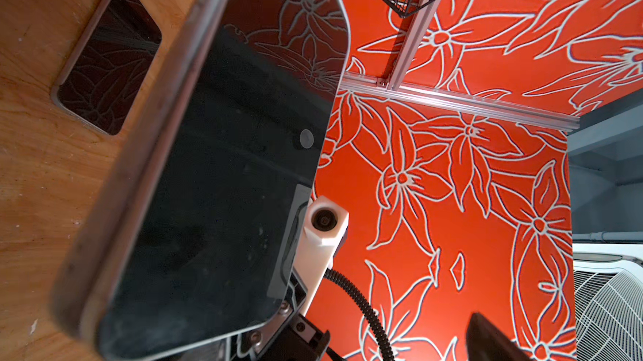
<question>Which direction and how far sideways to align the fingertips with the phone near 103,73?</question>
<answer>left: 24.6 cm</answer>
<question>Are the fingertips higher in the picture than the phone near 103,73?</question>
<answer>no</answer>
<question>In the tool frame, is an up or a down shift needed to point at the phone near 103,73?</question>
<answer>up</answer>
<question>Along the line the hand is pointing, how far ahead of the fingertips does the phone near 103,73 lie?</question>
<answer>22.5 cm</answer>
